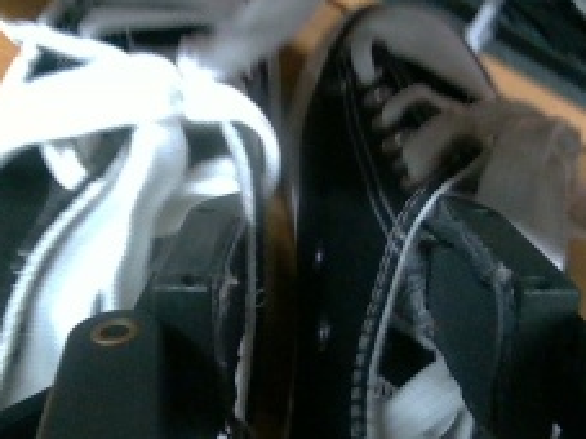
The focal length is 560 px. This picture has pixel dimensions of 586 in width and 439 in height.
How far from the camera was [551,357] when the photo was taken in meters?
0.075

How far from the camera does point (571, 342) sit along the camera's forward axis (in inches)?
2.92

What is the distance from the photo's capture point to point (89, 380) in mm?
62

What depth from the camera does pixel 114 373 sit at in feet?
0.209

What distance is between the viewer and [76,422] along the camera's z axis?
0.187ft

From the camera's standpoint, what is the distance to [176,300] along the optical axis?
0.074 meters

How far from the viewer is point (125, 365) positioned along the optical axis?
0.065 meters
